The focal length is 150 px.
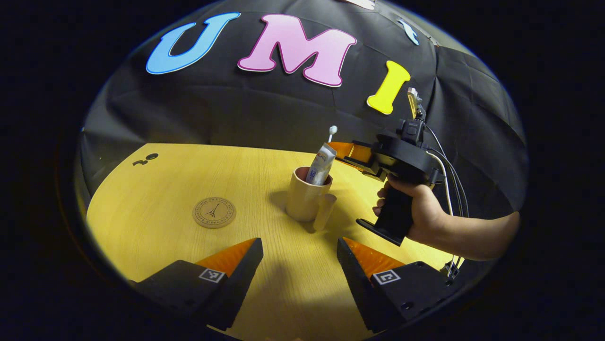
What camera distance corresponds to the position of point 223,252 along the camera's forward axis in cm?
10.0

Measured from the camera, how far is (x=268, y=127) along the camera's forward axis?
502 millimetres

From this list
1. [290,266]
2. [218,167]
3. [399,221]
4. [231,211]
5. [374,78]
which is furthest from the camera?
[374,78]

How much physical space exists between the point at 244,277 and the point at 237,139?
0.520m

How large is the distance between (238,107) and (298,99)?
0.204 m

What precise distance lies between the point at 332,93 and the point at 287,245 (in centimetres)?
53.6

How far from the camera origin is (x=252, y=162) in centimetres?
45.7

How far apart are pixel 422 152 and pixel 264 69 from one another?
1.551 ft

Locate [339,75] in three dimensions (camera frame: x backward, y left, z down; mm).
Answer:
(-418, -130, -394)

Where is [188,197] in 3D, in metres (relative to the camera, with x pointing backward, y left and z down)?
(-0.256, 0.248, 0.059)

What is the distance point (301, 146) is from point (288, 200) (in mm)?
354

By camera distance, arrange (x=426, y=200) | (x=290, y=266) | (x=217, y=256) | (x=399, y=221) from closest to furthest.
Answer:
(x=217, y=256) < (x=426, y=200) < (x=399, y=221) < (x=290, y=266)

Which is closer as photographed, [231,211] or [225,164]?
[231,211]

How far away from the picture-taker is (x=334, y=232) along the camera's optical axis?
10.56 inches

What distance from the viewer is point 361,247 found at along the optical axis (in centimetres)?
11.4

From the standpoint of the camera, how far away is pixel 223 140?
1.615 ft

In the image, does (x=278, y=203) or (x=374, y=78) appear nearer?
(x=278, y=203)

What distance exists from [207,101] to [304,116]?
348mm

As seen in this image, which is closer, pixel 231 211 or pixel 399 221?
pixel 399 221

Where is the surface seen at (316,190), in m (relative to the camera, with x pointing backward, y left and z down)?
(-0.238, -0.022, 0.031)

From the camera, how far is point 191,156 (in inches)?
15.74

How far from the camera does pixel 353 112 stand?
53.6cm

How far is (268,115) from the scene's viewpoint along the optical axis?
47.2cm
